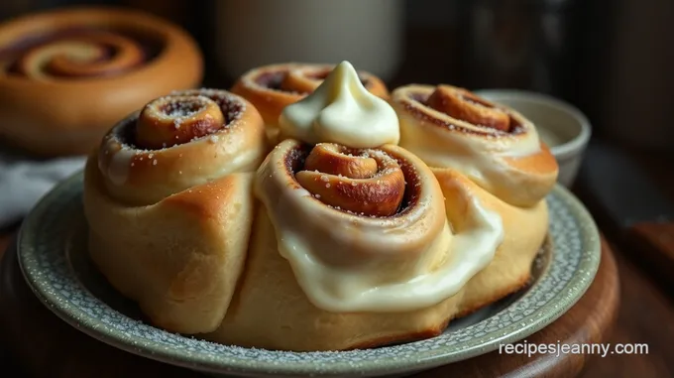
### I'd like the distance from the camera to the white icing swirl near (341, 114). Use a full sentence.
The distance from the camera to the white icing swirl near (341, 114) is 492 millimeters.

### Quick one: depth of the surface at (183, 229)? Use a full sentence.
The surface at (183, 229) has a depth from the camera of 467 millimeters.

### Which object lies further away from the lens, the surface at (633, 173) or the surface at (251, 163)? Use a full sentence.
Of the surface at (633, 173) and the surface at (251, 163), the more remote from the camera is the surface at (633, 173).

### What's the straight distance from the white icing swirl near (341, 114) over to the surface at (649, 104)? Use a full sentence.
Going straight from the white icing swirl near (341, 114) to the surface at (649, 104) covers 304 millimeters.

### Next, the distance between the surface at (251, 163) and the surface at (183, 229). Use a full sentence.
Between the surface at (251, 163) and the surface at (183, 229), the distance is 42 millimeters.

### What's the camera depth reading for the surface at (649, 104)? Tell me briefly.
The surface at (649, 104) sits 735 millimeters from the camera.

